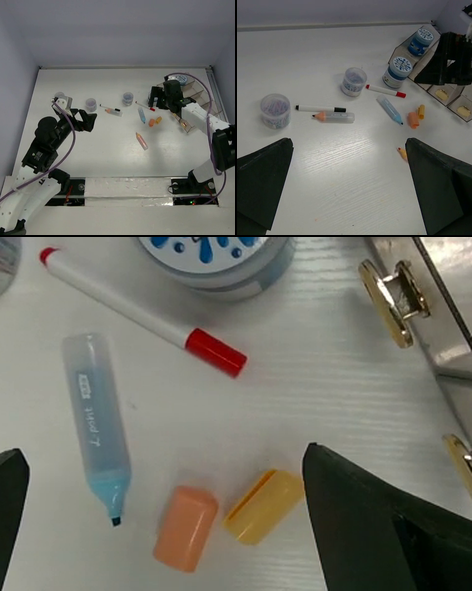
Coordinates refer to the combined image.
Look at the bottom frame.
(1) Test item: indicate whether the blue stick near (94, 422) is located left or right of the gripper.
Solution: Left.
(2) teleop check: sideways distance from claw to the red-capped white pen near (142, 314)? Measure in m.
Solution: Left: 0.014 meters.
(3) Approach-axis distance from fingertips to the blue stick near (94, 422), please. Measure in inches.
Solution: 2.8 inches.
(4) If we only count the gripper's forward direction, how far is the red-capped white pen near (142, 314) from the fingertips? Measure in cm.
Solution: 11.4 centimeters.
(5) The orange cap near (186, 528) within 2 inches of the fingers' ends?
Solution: Nope.
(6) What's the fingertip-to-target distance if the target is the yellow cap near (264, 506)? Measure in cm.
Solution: 10.2 centimeters.
